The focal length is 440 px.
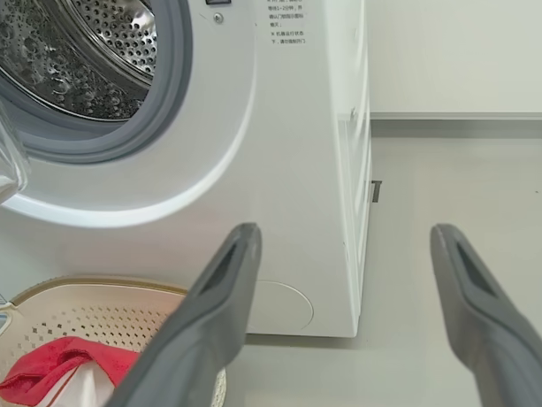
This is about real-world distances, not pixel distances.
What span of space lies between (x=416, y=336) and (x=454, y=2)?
2.222 ft

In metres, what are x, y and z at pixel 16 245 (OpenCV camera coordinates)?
(-0.326, 0.055, 0.597)

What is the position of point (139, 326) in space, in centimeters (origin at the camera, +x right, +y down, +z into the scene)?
(-17.8, 16.9, 60.6)

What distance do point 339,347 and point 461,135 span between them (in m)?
0.722

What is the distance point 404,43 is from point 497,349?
973 mm

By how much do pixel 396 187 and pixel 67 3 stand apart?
0.716 metres

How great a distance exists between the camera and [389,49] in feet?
3.107

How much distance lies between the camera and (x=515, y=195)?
82.9cm

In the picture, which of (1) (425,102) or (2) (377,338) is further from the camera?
(1) (425,102)

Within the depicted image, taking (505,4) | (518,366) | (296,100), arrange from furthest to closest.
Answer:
(505,4) → (296,100) → (518,366)

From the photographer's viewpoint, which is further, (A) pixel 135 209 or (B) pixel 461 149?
(B) pixel 461 149

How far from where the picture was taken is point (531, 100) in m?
0.914

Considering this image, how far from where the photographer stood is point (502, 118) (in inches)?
37.88

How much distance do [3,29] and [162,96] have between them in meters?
0.435

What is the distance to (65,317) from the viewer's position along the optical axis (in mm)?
609

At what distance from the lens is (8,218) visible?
567 mm

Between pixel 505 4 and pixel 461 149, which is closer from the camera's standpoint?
pixel 505 4

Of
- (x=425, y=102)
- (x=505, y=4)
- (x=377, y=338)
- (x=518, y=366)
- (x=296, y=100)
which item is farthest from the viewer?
(x=425, y=102)

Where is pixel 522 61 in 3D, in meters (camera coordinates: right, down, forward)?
(0.538, -0.308, 0.877)

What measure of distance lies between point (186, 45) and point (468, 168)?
2.431 ft

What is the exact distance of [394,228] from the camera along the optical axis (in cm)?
80.1

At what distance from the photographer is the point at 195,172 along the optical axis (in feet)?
1.606

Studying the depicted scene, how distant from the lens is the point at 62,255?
586 mm
